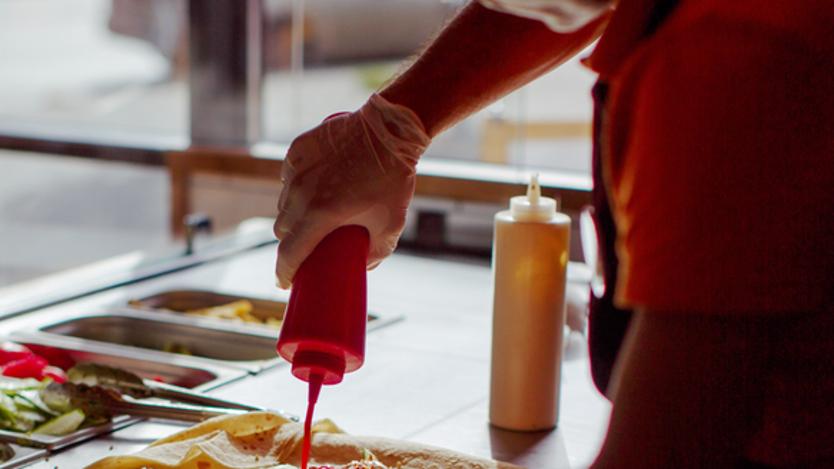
Does the yellow squeeze bottle at x=528, y=312 surpass 0.5ft in width?
No
Looking at this picture, how long is the yellow squeeze bottle at x=528, y=312? Measure in feet.
0.8
